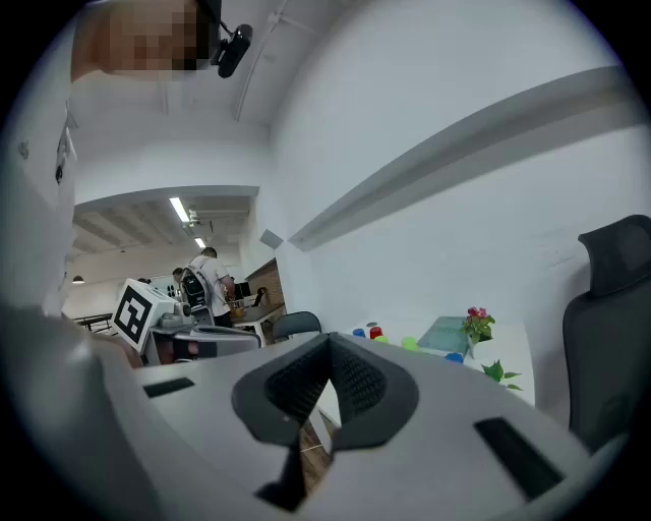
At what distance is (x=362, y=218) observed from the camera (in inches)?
35.04

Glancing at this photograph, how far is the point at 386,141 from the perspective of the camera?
0.522 meters

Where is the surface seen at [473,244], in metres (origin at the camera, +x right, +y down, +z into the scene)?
(0.550, -0.053, 0.464)

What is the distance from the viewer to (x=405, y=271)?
2.378 feet

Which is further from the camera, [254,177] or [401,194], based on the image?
[254,177]

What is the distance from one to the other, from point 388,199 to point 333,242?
52.8 centimetres

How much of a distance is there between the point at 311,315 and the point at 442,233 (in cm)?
118.0

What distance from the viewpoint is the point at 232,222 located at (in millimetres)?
3787

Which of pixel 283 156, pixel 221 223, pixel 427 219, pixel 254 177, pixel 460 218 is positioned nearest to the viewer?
pixel 460 218

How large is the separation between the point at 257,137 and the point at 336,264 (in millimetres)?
1823

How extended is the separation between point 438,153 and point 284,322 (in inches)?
61.78

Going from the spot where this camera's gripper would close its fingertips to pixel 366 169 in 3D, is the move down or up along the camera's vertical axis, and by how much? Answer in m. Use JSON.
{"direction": "up", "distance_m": 0.451}

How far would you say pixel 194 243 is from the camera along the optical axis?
167.46 inches

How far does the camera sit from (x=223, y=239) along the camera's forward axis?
4729 millimetres

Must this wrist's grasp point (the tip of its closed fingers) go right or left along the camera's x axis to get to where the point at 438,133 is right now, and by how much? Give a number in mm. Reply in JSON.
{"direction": "right", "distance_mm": 375}

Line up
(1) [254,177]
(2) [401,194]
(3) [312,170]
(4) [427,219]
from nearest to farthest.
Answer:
(4) [427,219] → (2) [401,194] → (3) [312,170] → (1) [254,177]

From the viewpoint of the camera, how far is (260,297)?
3.328 meters

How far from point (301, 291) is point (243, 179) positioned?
130.2 centimetres

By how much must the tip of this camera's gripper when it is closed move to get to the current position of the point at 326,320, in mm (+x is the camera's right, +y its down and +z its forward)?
(-32, 529, 1292)

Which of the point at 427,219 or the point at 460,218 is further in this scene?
the point at 427,219

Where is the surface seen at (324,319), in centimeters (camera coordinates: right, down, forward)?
(-4.9, 57.9, 141.5)

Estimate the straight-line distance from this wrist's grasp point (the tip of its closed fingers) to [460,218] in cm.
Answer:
67.8

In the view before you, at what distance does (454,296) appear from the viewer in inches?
21.38

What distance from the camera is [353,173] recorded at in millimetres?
688

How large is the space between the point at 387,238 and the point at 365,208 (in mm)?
225

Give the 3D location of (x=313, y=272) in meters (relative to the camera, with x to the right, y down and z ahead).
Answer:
(-0.155, 0.131, 1.454)

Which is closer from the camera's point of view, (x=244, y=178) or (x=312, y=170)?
(x=312, y=170)
